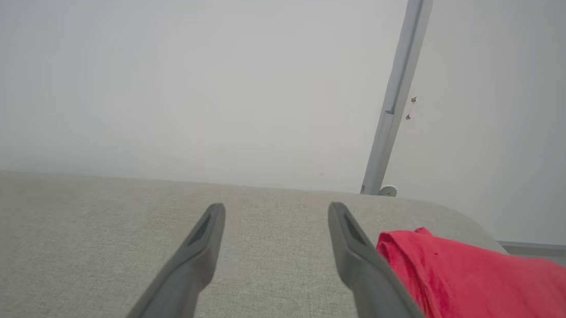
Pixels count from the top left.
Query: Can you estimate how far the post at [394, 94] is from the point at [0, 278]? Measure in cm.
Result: 67.9
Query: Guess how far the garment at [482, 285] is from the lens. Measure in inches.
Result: 8.3
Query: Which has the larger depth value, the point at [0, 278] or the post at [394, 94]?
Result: post at [394, 94]
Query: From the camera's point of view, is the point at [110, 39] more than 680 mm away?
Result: No.
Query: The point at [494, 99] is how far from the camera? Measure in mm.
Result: 595
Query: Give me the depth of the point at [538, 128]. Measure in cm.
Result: 63.1
